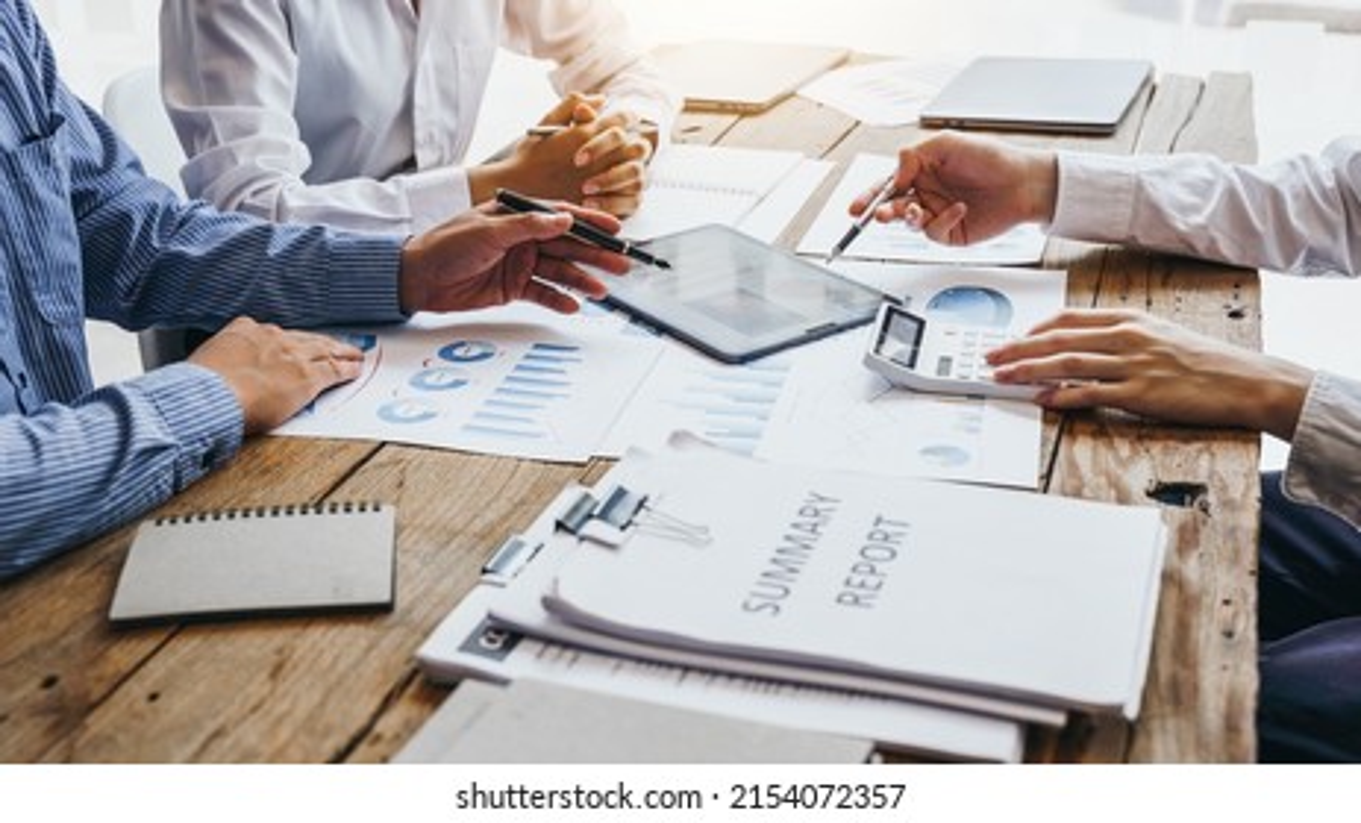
For this image, determine the depth of the laptop located at (1039, 95). Reply in plain English.

Roughly 2.20 m.

For this image, determine the depth of the spiral notebook. Reply in plain English.

Roughly 1.30 m.

For this image, determine the depth of the white calculator. Reply in plain English.

Roughly 1.55 m.

For this image, determine the depth of the printed document located at (880, 577). Reply in plain English.

Roughly 1.25 m.

For this image, determine the depth of the spot at (821, 418). Reply in plain English.

Roughly 1.48 m.

